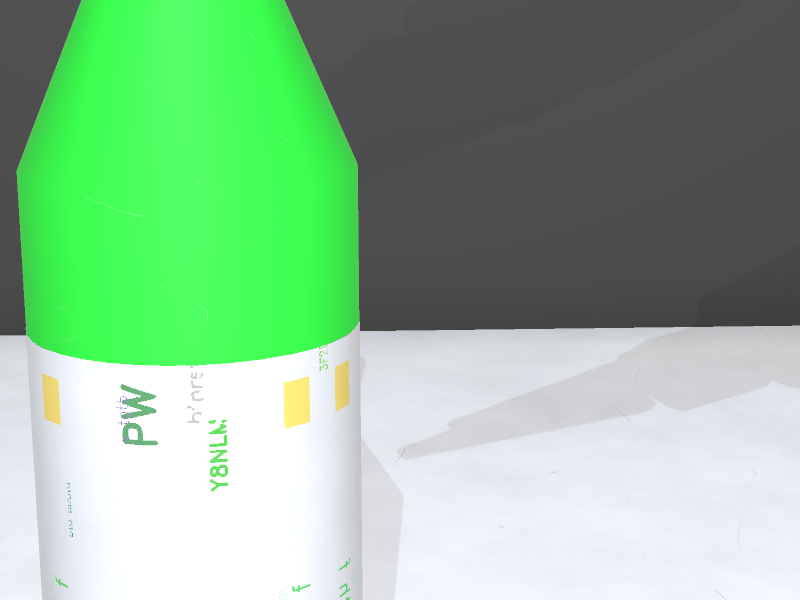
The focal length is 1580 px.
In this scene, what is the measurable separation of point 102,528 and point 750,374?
576 mm

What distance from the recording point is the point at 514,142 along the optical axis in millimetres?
927

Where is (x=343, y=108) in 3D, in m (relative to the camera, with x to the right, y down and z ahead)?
(-0.033, -0.111, 0.919)

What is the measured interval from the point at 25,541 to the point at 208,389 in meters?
0.328

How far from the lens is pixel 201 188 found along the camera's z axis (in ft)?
1.050

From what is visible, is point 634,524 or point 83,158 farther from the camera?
point 634,524

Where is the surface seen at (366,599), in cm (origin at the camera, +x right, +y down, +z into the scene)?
(-1.2, 10.9, 57.4)

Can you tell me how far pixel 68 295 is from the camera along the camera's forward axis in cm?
33.2

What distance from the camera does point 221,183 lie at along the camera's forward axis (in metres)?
0.321

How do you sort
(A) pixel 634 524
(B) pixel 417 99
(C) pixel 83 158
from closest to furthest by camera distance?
(C) pixel 83 158
(A) pixel 634 524
(B) pixel 417 99

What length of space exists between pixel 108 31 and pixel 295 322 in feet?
0.236

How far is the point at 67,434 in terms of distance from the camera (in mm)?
340

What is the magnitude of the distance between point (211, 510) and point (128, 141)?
0.080 m

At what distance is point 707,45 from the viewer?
0.918 meters

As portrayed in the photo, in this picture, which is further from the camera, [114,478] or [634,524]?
[634,524]

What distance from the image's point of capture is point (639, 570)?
0.599 m

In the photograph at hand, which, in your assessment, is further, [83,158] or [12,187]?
[12,187]

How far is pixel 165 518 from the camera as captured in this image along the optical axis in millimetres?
336

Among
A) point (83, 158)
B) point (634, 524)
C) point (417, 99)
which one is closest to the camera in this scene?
point (83, 158)

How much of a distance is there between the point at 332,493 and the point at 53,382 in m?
0.066

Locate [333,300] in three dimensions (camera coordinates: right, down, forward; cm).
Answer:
(-1.4, 0.0, 34.4)

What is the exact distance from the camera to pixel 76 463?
34.0 cm

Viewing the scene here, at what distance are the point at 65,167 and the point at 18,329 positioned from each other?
2.090 feet
